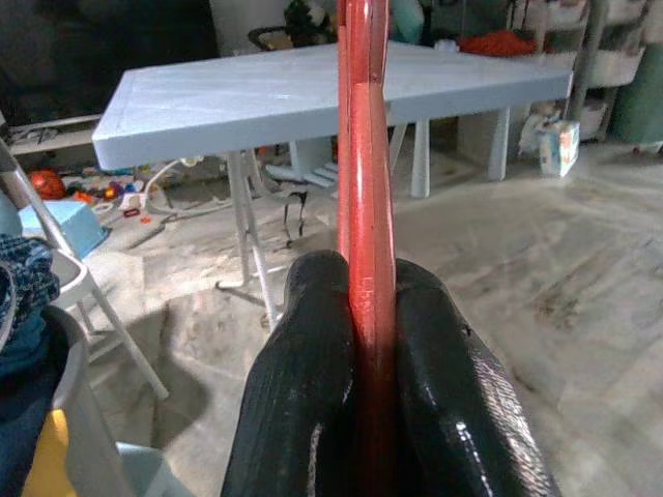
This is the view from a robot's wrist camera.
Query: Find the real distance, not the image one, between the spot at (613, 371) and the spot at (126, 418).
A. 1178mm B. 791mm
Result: A
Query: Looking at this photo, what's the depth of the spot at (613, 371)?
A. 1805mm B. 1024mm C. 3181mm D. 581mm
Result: B
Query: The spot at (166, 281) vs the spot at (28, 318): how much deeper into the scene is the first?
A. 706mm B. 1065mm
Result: B
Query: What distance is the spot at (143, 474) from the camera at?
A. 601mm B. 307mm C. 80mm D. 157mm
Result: A
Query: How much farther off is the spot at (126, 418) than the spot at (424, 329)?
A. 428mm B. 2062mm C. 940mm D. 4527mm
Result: C
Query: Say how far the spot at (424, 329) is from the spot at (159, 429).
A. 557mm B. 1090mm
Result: B
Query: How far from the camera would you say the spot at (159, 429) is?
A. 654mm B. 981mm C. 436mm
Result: B
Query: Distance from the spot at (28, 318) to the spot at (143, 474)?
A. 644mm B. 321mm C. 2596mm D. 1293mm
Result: B
